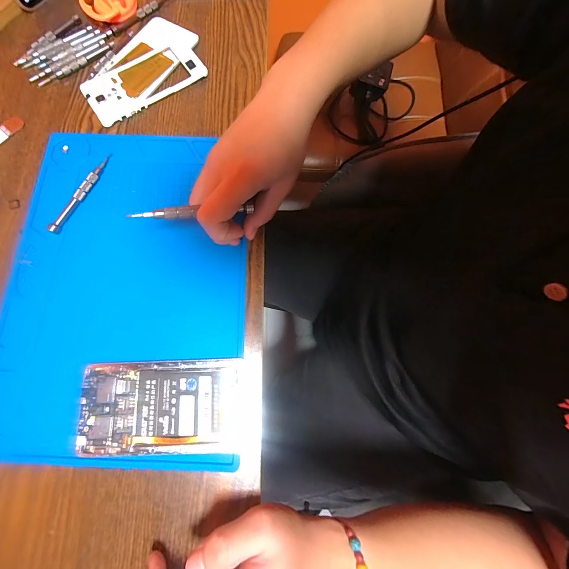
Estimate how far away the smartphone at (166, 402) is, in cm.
24.9
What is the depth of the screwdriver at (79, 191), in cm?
30.6
